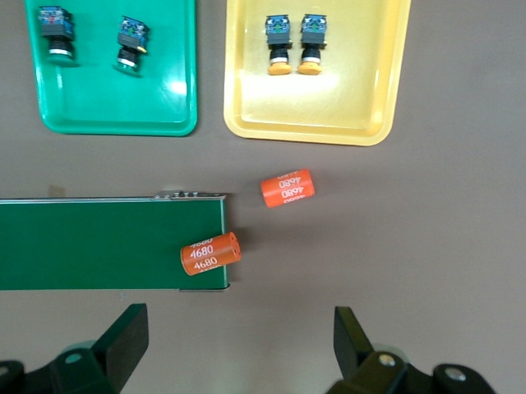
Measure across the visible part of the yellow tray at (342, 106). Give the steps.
Physical span ≈ 27.0 cm
Edges: (225, 68), (398, 73)
Apparent span = √((398 - 225)² + (73 - 68)²) = 173 px
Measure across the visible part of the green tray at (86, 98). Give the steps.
Physical span ≈ 25.3 cm
Edges: (34, 68), (196, 68)
Apparent span = 196 - 34 = 162 px
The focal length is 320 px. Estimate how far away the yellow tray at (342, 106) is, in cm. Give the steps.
Distance from the camera = focal length × physical span / apparent span = 320 × 27.0 / 173 = 49.9 cm
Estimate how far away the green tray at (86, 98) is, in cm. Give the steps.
Distance from the camera = focal length × physical span / apparent span = 320 × 25.3 / 162 = 50.0 cm
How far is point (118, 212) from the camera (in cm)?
49.3
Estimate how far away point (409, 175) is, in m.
0.542
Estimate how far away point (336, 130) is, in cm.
52.7
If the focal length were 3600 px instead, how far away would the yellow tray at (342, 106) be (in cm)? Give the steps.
Distance from the camera = focal length × physical span / apparent span = 3600 × 27.0 / 173 = 561.8 cm
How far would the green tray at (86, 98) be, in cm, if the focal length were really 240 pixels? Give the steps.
Distance from the camera = focal length × physical span / apparent span = 240 × 25.3 / 162 = 37.5 cm
